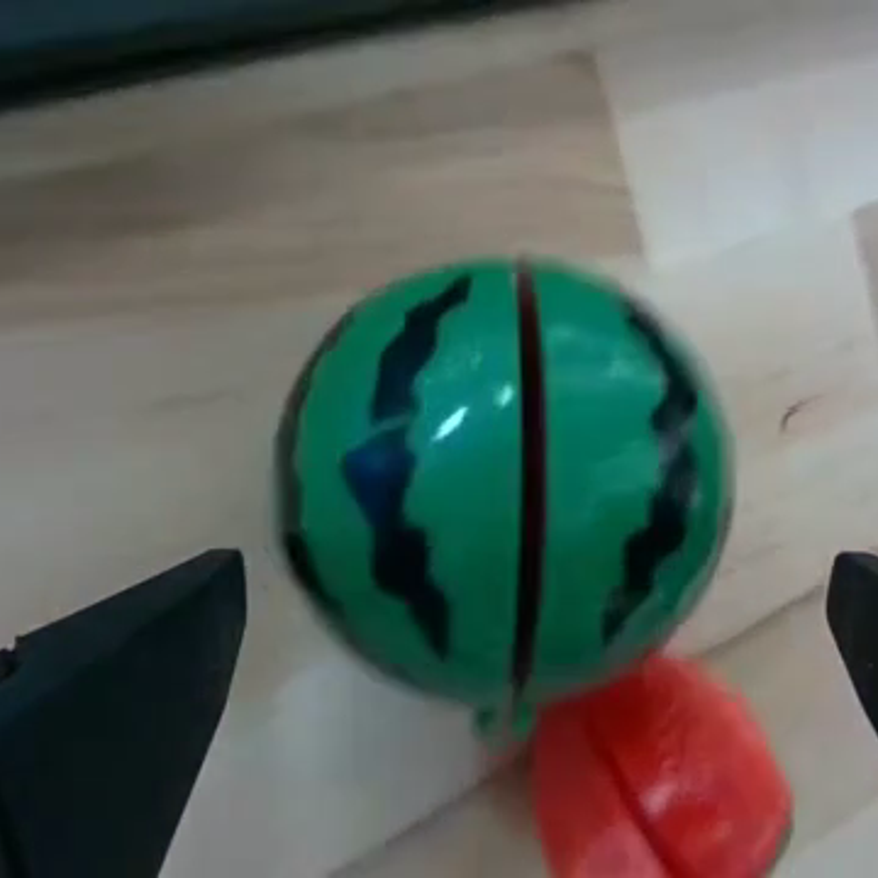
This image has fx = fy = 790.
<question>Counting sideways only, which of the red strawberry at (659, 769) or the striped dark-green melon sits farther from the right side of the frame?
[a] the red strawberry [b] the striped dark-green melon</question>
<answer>[b]</answer>
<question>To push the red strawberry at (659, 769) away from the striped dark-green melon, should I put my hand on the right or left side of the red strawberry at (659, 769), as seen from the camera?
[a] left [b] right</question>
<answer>[a]</answer>
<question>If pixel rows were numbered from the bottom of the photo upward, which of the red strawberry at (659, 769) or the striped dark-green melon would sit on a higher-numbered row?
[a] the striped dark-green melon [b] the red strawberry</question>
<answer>[a]</answer>
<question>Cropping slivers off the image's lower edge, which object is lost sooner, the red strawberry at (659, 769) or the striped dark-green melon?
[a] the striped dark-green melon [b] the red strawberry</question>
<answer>[b]</answer>
